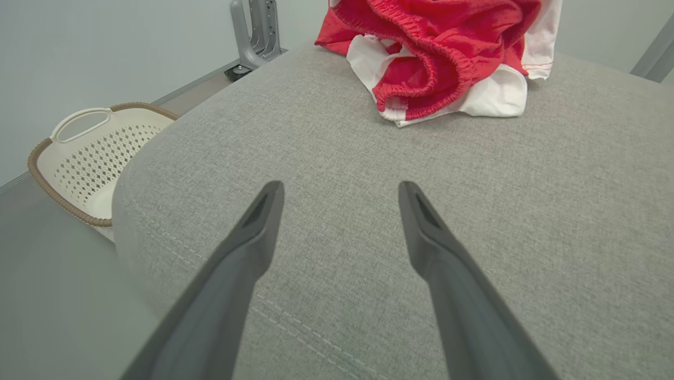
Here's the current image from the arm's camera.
camera range to pixel column 397, row 127: 23.8 cm
depth of pixel column 571, row 37: 59.8 cm
distance from camera to pixel column 158, row 219: 20.4 cm
larger camera distance pixel column 491, row 71 or pixel column 301, row 235: Pixel column 491, row 71
range to pixel column 603, row 341: 14.8 cm
pixel column 571, row 37 → pixel column 491, row 71 length: 59.5 cm
pixel column 346, row 269 depth from viewpoint: 17.2 cm
